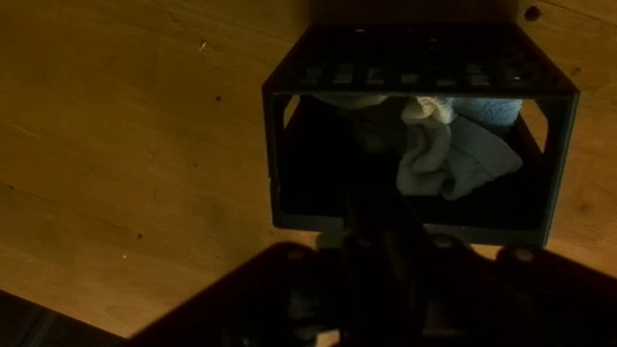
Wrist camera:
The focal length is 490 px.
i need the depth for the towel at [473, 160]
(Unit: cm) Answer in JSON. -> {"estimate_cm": 24.0}
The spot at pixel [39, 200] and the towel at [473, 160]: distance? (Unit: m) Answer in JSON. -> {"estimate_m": 0.414}
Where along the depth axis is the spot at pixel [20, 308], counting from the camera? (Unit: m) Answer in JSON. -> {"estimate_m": 1.006}
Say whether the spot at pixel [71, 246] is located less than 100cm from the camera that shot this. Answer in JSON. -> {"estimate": true}
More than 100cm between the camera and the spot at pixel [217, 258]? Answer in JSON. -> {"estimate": false}
